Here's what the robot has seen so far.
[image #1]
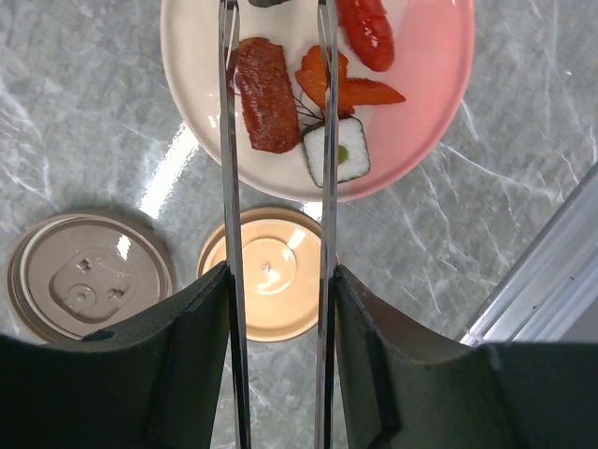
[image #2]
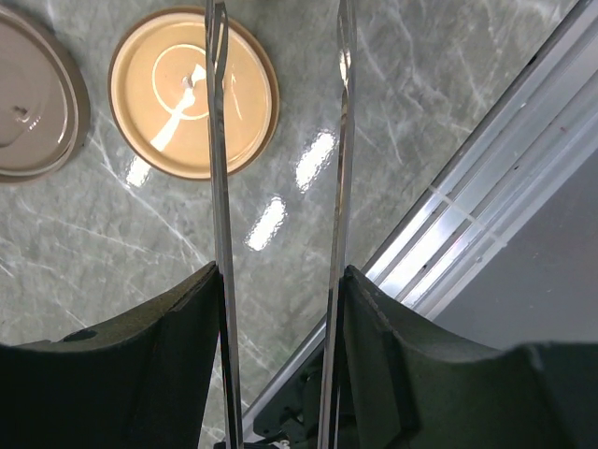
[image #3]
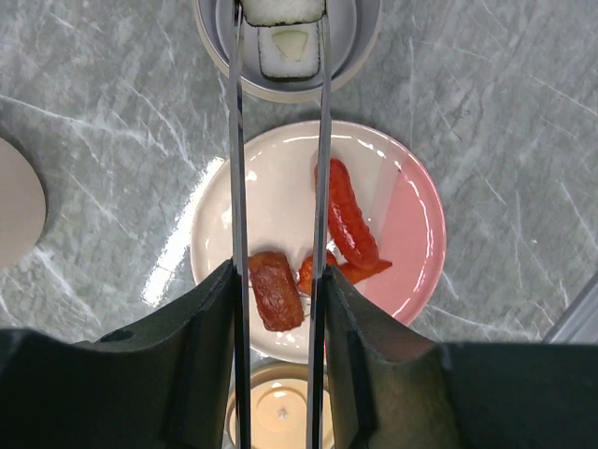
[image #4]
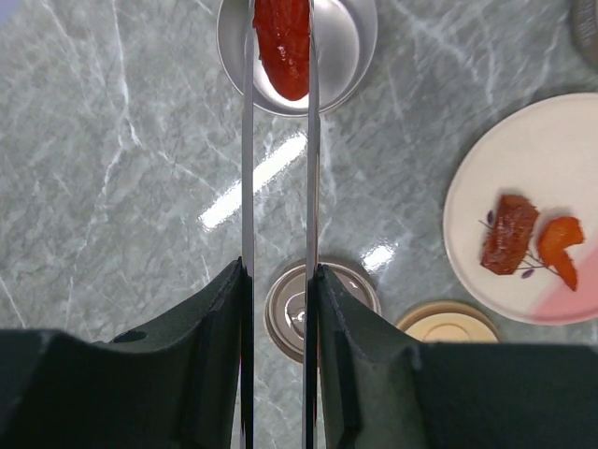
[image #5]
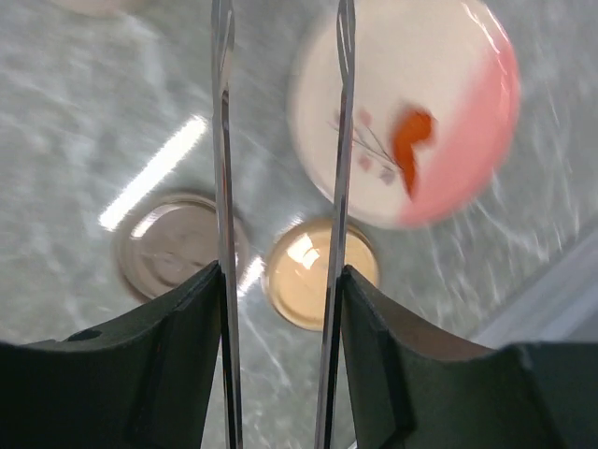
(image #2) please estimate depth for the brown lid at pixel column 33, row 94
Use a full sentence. The brown lid at pixel column 33, row 94 has a depth from the camera of 9.5 inches.
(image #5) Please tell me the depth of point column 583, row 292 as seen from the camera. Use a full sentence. Point column 583, row 292 lies at roughly 16.6 inches from the camera.
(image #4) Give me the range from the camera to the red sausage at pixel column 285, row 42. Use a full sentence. The red sausage at pixel column 285, row 42 has a depth from the camera of 5.5 inches.
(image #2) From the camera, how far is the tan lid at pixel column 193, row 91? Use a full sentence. Measured from the camera, the tan lid at pixel column 193, row 91 is 9.6 inches away.
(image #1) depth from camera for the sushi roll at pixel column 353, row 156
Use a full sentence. Seen from the camera, the sushi roll at pixel column 353, row 156 lies at a depth of 9.8 inches.
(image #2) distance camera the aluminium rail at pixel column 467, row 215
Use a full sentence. The distance from the camera to the aluminium rail at pixel column 467, row 215 comes out to 12.2 inches.
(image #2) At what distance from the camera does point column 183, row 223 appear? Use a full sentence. Seen from the camera, point column 183, row 223 lies at a depth of 11.6 inches.
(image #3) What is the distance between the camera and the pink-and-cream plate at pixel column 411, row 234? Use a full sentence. From where the picture was taken, the pink-and-cream plate at pixel column 411, row 234 is about 12.1 inches away.
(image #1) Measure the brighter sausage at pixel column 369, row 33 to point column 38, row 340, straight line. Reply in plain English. Straight-line distance, the brighter sausage at pixel column 369, row 33 to point column 38, row 340: 13.2 inches.
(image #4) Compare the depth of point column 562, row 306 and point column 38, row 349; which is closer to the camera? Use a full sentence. From the camera's viewpoint, the closer of point column 562, row 306 and point column 38, row 349 is point column 38, row 349.
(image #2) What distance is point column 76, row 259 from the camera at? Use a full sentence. The picture puts point column 76, row 259 at a depth of 11.9 inches.
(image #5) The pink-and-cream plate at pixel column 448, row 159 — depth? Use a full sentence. Relative to the camera, the pink-and-cream plate at pixel column 448, row 159 sits at a depth of 13.6 inches.
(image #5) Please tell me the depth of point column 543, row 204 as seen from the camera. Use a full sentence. The camera depth at point column 543, row 204 is 15.1 inches.
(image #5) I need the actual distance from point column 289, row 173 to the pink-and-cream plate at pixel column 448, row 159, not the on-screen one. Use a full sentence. The vector from point column 289, row 173 to the pink-and-cream plate at pixel column 448, row 159 has a length of 6.0 inches.
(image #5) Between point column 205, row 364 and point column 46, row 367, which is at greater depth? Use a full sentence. Between point column 205, row 364 and point column 46, row 367, the object deeper in the scene is point column 205, row 364.
